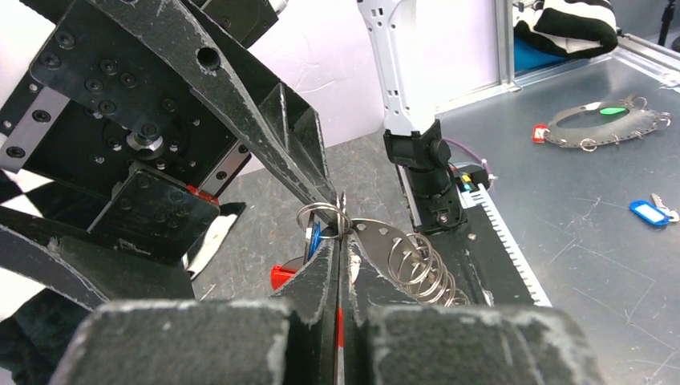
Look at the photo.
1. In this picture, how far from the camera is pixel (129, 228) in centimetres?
That's 18 centimetres.
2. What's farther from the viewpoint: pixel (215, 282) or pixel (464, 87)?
Pixel (464, 87), it's more distant.
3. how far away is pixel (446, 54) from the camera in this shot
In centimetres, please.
Roughly 77 centimetres from the viewpoint.
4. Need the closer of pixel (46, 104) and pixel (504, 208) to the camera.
Pixel (46, 104) is in front.
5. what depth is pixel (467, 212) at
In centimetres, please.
Roughly 56 centimetres from the viewpoint.
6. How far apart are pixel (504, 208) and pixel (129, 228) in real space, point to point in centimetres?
They're about 51 centimetres apart.
